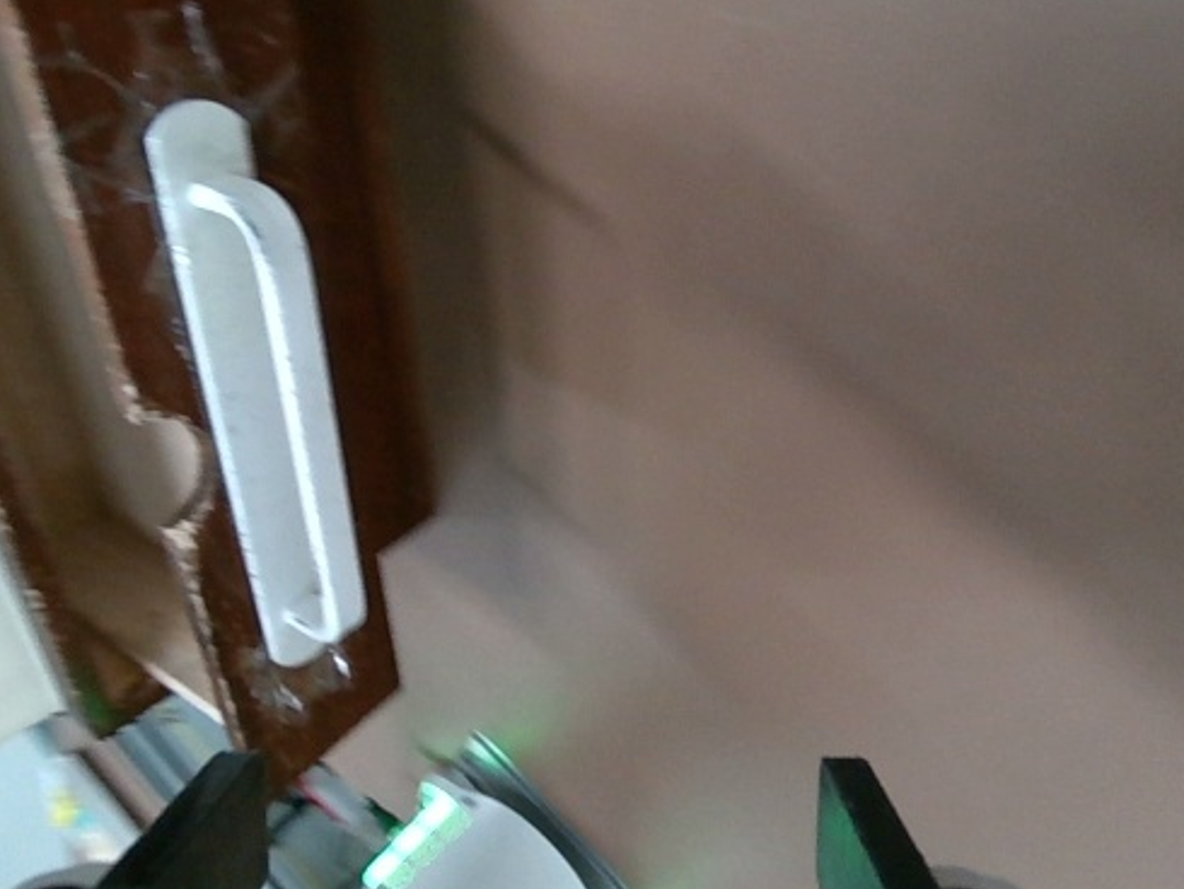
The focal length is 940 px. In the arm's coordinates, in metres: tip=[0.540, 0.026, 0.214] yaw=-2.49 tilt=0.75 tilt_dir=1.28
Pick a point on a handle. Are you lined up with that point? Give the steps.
Handle: at (262, 402)
Where the gripper would land if lowered vertically: (957, 290)
Gap right in the image ≈ -0.178 m
Gap up in the image ≈ -0.033 m
Image right, in the arm's axes = (cos(yaw), sin(yaw)) = (cos(-2.49), sin(-2.49)) = (-0.795, -0.606)
Image up, in the arm's axes = (-sin(yaw), cos(yaw)) = (0.606, -0.795)
Move = gap right · image right + gap up · image up = -0.178 · (-0.795, -0.606) + (-0.033) · (0.606, -0.795) = (0.122, 0.134) m
Target = tip + move = (0.540, 0.026) + (0.122, 0.134) = (0.662, 0.160) m
Distance to move = √(0.122² + 0.134²) = 0.181 m
Lined up (within 0.02 m)? 0.181 ≥ 0.02, so no
